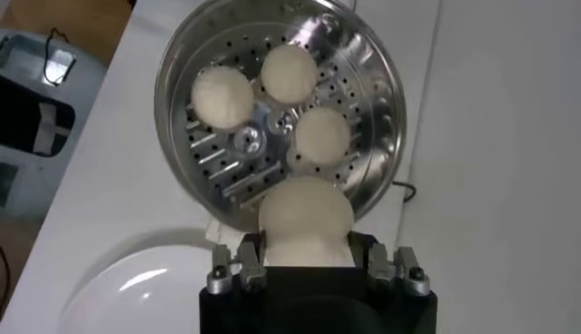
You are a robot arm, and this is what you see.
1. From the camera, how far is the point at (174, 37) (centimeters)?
31.0 cm.
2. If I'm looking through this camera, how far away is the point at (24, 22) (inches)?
44.6 in.
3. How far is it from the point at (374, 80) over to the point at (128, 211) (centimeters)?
42.6 cm.
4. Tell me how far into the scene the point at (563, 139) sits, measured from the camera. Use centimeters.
44.5 cm.
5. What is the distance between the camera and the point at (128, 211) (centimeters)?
47.3 cm.
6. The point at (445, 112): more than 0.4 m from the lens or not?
Yes.
